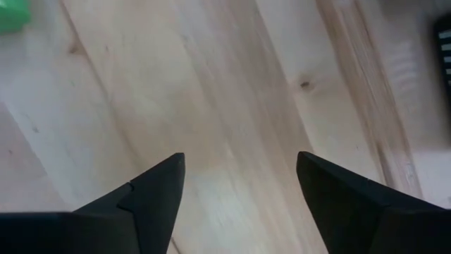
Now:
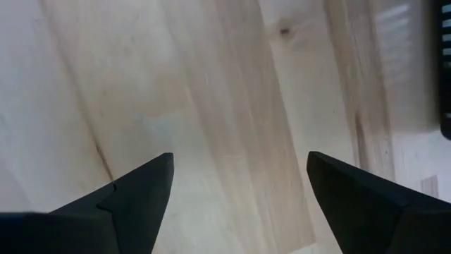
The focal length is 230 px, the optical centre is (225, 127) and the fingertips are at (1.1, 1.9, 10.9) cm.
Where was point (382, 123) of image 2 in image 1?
[403, 149]
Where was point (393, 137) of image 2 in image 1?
[416, 162]
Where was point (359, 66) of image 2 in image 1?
[374, 104]
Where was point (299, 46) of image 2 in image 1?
[319, 94]
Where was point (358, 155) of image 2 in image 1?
[384, 181]
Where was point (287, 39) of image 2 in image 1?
[308, 90]
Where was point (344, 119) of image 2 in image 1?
[367, 150]
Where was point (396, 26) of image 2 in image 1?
[403, 66]
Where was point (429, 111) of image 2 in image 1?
[446, 134]
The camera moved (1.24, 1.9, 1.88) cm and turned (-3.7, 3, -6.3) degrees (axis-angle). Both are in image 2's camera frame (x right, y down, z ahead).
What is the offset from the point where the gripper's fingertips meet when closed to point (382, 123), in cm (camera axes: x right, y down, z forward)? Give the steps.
In image 1: (403, 149)
Lens distortion: small
Without the rotation = (403, 149) rotated by (3.7, -3, 6.3) degrees = (381, 151)
Parallax in y = 151 − 123 = 28 px
Pixels from centre = 151 − 127 = 24 px
Depth = (focal length × move down − pixels from centre × move ahead) ÷ parallax = (230 × 1.9 − 24 × 1.88) ÷ 28 = (437 − 45.12) ÷ 28 = 391.88 ÷ 28 = 14.0 cm
Right of the camera ≈ 9.7 cm
Down from the camera ≈ -0.3 cm
Offset = (right, down, depth) − fingertips = (9.7, -0.3, 14.0) − (1.1, 1.9, 10.9) = (8.6, -2.2, 3.1) cm
Between the fingers? no
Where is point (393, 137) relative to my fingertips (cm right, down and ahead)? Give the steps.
In image 1: (416, 162)
Lens distortion: small
Without the rotation = (416, 162) rotated by (3.7, -3, 6.3) degrees = (391, 165)
Parallax in y = 165 − 137 = 28 px
Pixels from centre = 165 − 127 = 38 px
Depth = (focal length × move down − pixels from centre × move ahead) ÷ parallax = (230 × 1.9 − 38 × 1.88) ÷ 28 = (437 − 71.44) ÷ 28 = 365.56 ÷ 28 = 13.1 cm
Right of the camera = (x − centre x) × depth ÷ focal length = (393 − 225) × 13.1 ÷ 230 = 9.6 cm
Down from the camera = (y − centre y) × depth ÷ focal length = (137 − 127) × 13.1 ÷ 230 = 0.6 cm
Offset = (right, down, depth) − fingertips = (9.6, 0.6, 13.1) − (1.1, 1.9, 10.9) = (8.5, -1.3, 2.2) cm
Between the fingers? no
